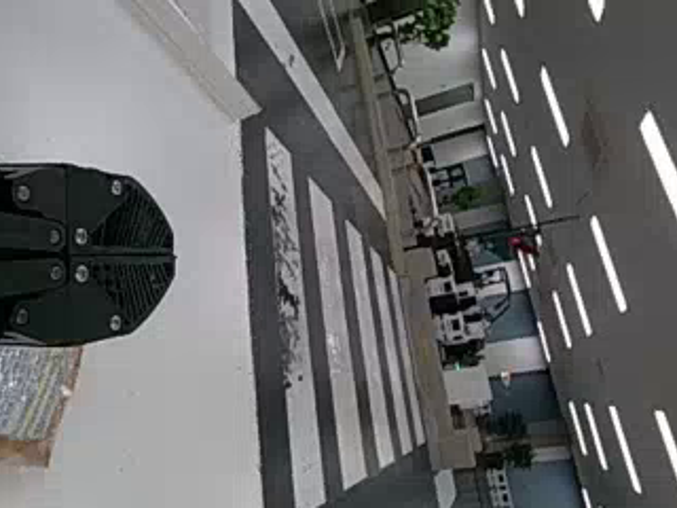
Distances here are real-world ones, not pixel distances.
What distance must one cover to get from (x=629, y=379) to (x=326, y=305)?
16.470 ft

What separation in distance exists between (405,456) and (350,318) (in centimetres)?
179.6

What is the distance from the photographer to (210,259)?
1.800ft

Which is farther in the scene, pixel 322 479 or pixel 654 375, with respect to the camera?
pixel 654 375

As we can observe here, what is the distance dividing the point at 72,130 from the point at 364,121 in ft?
22.48

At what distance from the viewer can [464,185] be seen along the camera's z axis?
15097 millimetres

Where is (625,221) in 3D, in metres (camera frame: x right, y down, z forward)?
(3.073, -0.353, 5.056)

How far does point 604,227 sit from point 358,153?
316.6 cm

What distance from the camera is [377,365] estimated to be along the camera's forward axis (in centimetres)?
440.8

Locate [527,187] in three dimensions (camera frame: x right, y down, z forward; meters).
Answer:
(4.171, -1.476, 10.332)

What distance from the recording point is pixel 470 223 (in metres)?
14.94

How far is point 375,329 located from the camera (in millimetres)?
4672

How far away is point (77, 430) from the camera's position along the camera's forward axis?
1.055 feet

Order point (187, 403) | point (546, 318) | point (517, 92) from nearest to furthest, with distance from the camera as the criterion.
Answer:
point (187, 403)
point (517, 92)
point (546, 318)

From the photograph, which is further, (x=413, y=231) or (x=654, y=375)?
(x=413, y=231)

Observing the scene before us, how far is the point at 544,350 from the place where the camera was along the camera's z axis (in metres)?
13.90

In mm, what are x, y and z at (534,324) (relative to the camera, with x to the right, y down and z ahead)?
(5902, 2146, 14168)

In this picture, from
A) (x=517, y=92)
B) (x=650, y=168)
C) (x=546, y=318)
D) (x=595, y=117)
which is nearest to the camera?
(x=650, y=168)

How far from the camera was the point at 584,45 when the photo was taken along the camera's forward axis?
506.4 cm

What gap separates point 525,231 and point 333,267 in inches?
141.91

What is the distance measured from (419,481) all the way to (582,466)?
8.76m

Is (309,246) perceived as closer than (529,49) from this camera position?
Yes

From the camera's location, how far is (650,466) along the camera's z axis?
6141 millimetres
